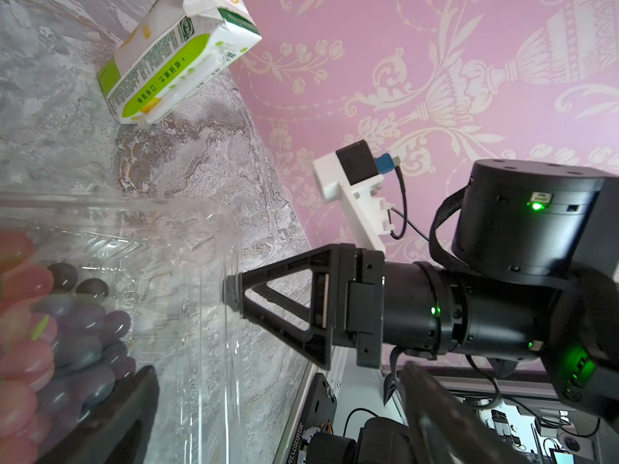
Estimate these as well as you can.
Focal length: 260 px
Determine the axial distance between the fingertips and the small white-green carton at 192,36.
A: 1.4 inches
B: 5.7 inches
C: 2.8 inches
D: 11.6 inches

B

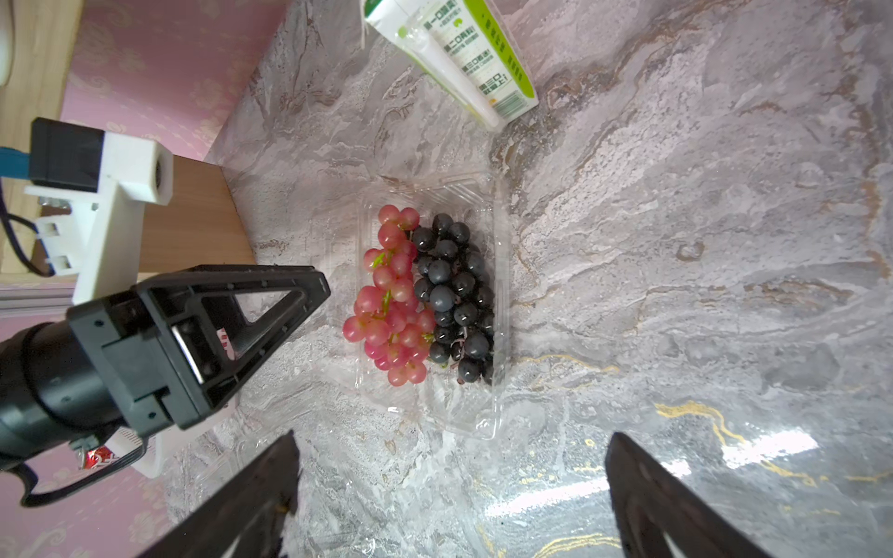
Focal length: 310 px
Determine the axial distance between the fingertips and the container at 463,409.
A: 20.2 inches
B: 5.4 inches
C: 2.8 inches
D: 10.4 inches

B

